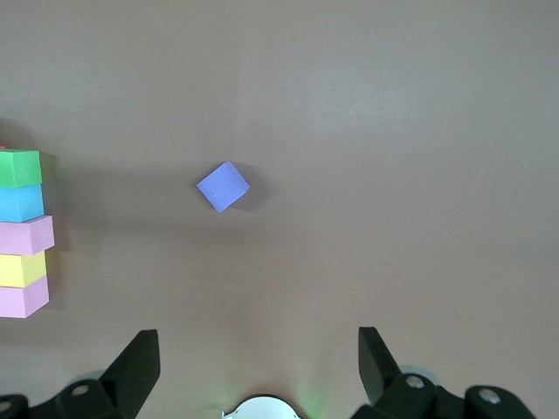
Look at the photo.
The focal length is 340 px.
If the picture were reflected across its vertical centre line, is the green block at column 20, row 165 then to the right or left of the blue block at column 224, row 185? right
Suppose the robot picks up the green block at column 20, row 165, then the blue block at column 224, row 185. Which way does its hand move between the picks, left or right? right
